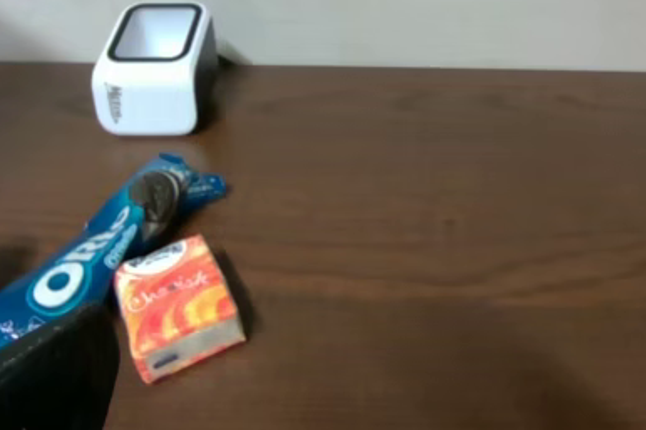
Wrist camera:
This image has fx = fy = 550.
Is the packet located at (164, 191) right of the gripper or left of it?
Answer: left
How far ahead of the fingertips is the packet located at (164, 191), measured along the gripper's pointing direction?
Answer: about 23.9 cm
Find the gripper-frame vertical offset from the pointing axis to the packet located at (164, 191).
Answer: down 10.1 cm
